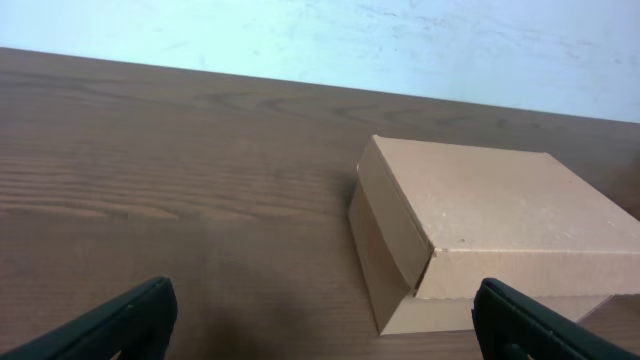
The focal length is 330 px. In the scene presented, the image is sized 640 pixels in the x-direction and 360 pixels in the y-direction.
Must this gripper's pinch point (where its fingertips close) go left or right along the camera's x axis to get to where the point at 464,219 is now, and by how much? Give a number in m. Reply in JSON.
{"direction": "right", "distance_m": 0.093}

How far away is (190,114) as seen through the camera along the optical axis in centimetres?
44.8

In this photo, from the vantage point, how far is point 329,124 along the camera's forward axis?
1.639ft

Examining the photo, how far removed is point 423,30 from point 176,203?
1.651 ft

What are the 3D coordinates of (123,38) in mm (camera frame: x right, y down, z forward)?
(-316, -226, 510)

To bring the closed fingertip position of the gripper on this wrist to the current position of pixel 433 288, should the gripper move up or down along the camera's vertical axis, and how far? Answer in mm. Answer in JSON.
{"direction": "down", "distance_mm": 32}

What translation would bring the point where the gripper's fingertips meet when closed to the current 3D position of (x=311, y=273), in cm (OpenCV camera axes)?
(-0.9, 4.8, 19.0)

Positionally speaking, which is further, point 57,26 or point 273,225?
point 57,26

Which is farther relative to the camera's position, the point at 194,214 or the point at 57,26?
the point at 57,26

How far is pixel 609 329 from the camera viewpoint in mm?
299

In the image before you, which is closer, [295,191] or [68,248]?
[68,248]

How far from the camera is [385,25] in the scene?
0.558 m

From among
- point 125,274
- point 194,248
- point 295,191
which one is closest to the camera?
point 125,274

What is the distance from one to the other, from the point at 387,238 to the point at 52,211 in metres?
0.291

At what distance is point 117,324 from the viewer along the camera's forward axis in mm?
70

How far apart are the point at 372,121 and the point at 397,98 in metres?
0.130

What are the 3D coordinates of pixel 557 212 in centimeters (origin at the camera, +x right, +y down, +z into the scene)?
(17.5, 2.4, 24.0)

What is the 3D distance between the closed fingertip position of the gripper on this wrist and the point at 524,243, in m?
0.167

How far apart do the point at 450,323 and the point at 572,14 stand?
2.148ft

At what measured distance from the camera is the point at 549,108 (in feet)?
2.410

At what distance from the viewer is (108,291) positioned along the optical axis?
9.44 inches

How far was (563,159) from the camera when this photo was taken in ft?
1.846

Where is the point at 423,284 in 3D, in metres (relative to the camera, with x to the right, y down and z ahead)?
(0.060, 0.062, 0.194)

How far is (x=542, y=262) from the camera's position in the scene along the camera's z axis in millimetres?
204

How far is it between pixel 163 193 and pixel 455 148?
0.287 m

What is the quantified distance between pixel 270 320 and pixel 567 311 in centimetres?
24.8

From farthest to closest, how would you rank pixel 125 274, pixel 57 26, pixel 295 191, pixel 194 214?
pixel 57 26
pixel 295 191
pixel 194 214
pixel 125 274
